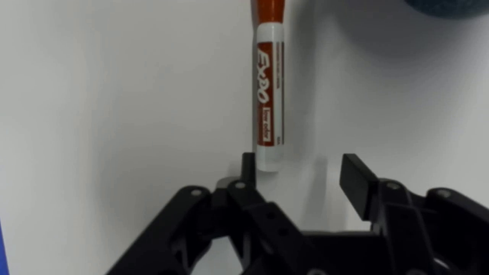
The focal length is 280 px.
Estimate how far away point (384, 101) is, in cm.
18.7
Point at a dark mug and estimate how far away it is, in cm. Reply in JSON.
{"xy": [452, 12], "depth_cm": 15.9}
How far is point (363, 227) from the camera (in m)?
0.206
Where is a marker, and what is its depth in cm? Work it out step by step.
Pixel: (270, 35)
Opposite edges: (257, 85), (283, 85)
Apparent span = 283 − 257 = 26 px
Physical span ≈ 1.6 cm
Depth = focal length × physical span ÷ apparent span = 280 × 1.6 ÷ 26 = 17.2 cm
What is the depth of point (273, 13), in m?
0.168
